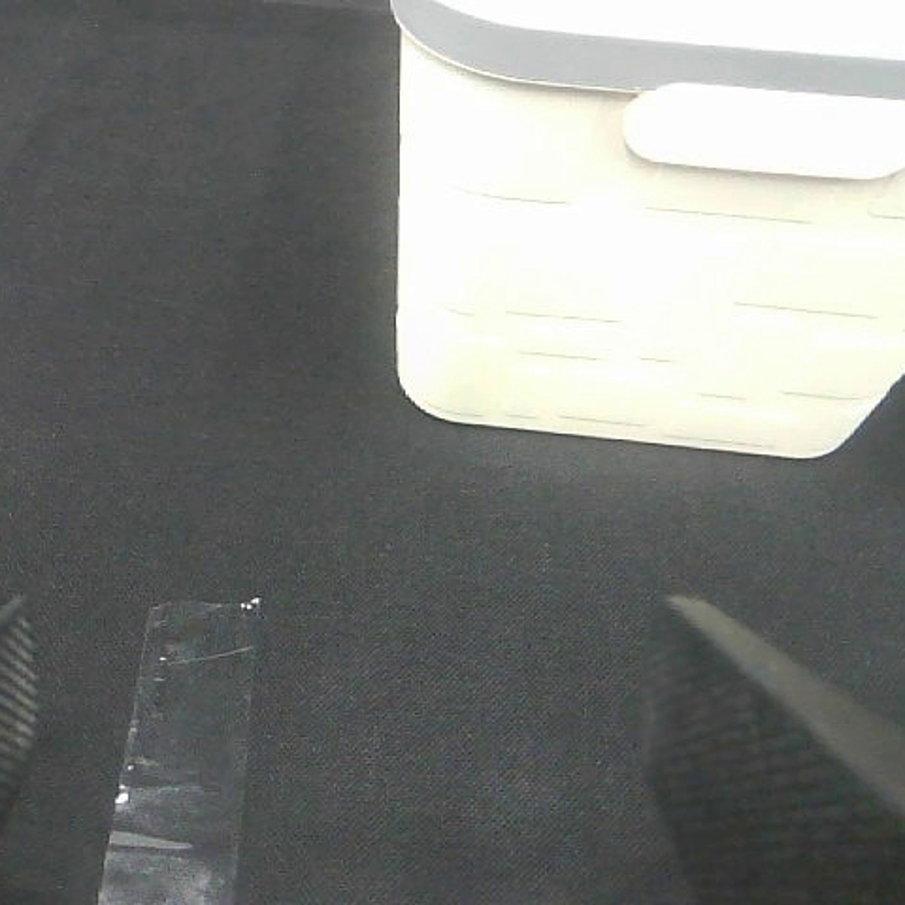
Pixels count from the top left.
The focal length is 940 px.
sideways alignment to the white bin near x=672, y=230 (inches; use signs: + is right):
4.6
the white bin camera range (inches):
12.7
